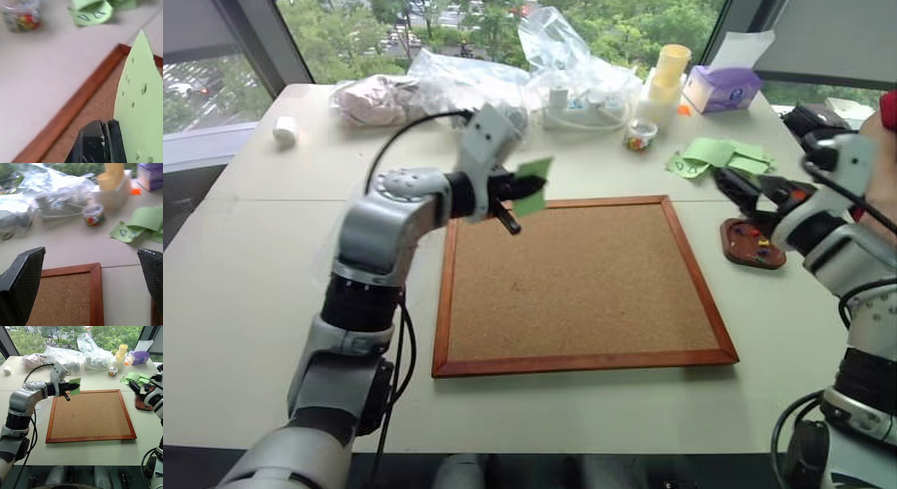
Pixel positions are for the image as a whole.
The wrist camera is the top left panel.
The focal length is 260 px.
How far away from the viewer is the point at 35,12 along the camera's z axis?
395 mm

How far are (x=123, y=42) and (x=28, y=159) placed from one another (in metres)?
0.218

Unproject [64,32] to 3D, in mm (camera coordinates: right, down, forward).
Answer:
(-24, -72, 397)

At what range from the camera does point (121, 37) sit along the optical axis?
1.265ft

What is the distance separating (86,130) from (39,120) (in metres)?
0.196

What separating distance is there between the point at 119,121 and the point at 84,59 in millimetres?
267

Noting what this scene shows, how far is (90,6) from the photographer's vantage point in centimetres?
44.6

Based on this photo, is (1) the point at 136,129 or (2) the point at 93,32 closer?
(1) the point at 136,129

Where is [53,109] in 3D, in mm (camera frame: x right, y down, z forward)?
(-30, 31, 280)

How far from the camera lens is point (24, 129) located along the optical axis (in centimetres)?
26.1

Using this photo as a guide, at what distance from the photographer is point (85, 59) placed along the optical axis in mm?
347

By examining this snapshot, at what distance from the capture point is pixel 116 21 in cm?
42.0

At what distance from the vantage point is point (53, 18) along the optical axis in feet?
1.395

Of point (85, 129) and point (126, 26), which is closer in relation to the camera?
point (85, 129)

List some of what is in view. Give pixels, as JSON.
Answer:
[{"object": "green note", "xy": [150, 127]}]

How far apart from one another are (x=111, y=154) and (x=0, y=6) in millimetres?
360

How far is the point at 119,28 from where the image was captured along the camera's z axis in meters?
0.405

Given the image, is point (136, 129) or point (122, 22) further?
point (122, 22)
